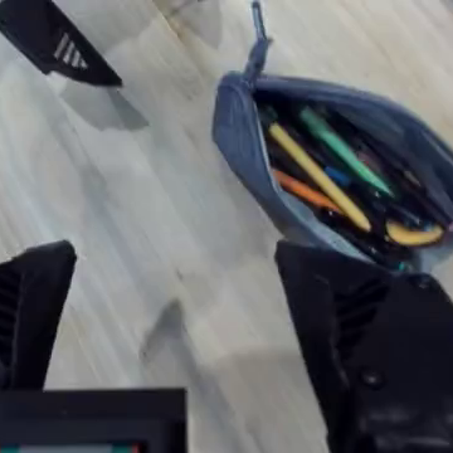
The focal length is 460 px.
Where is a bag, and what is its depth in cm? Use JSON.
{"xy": [423, 161], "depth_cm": 34.7}
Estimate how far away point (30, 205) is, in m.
0.46
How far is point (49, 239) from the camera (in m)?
0.45
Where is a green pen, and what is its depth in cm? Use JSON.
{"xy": [313, 121], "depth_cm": 38.4}
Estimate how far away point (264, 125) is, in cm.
38.1
